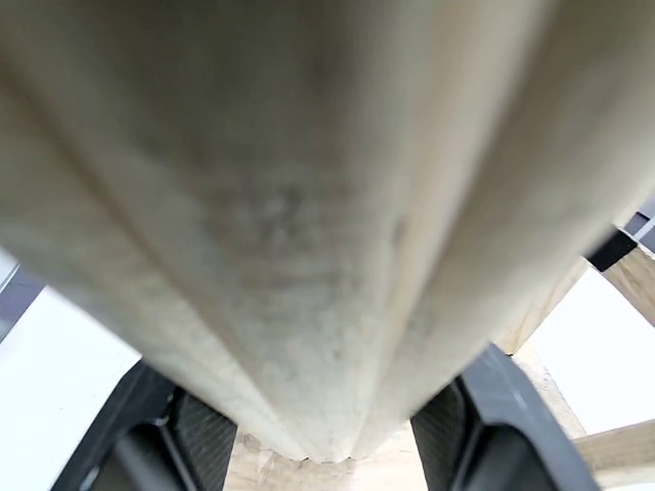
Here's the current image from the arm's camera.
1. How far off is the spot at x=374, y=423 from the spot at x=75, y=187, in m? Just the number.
0.072
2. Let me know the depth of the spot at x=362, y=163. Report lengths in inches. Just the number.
1.5
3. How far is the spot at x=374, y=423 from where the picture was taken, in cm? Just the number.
7.3
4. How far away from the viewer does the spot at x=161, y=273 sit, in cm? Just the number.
4.8
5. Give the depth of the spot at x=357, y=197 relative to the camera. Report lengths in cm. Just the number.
4.0
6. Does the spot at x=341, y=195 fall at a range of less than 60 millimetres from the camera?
Yes
